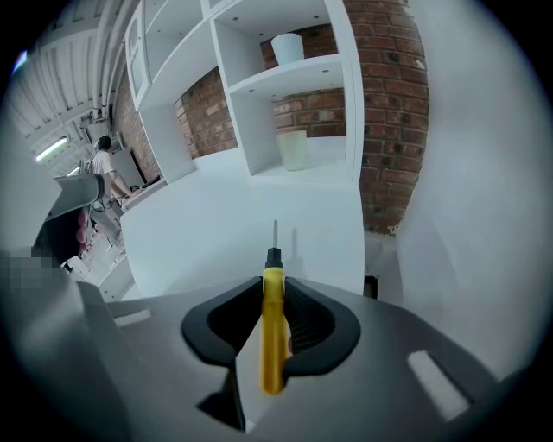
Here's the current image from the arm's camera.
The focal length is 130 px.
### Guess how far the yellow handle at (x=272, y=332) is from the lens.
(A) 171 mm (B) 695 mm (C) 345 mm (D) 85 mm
D

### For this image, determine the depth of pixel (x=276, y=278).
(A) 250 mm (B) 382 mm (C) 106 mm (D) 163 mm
C

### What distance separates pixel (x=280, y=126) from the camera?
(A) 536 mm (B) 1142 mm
A

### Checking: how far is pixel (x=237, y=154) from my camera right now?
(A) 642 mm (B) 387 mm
A

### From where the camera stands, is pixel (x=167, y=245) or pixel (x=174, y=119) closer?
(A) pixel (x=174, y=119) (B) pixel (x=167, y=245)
B

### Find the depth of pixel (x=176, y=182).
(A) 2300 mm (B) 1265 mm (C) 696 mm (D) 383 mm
C

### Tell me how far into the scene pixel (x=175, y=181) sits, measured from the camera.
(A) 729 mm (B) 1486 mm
A

